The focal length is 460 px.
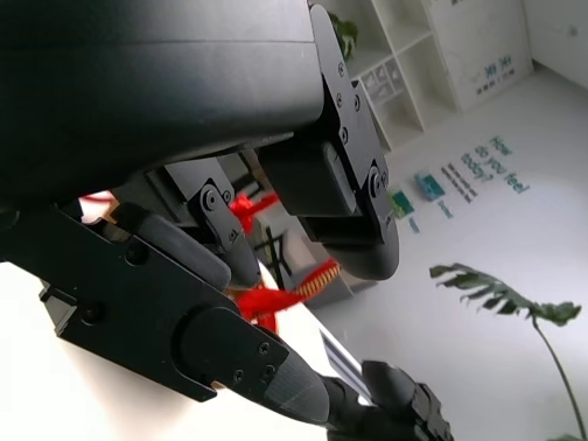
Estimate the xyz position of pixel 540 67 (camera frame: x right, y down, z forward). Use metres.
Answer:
(2.060, -1.284, 3.806)

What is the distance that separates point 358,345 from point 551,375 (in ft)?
3.889

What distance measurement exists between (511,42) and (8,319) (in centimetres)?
423.1

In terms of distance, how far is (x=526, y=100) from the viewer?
367.5 cm

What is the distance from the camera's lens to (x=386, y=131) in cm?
418.8

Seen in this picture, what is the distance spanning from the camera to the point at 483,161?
11.539 ft

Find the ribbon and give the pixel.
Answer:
(265,300)

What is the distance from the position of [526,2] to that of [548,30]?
0.950 feet

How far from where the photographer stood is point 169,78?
6.3cm

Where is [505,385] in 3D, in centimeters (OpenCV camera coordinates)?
(118.7, 92.6, 248.4)

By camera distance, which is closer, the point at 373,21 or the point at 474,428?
the point at 474,428

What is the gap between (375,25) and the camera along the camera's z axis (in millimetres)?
3754

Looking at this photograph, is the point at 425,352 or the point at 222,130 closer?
the point at 222,130

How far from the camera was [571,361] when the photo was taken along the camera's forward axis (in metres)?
2.399

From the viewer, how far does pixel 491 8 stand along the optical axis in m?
3.563

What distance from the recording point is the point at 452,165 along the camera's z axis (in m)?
3.648

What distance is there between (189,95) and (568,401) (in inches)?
111.24

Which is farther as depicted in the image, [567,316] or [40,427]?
[567,316]
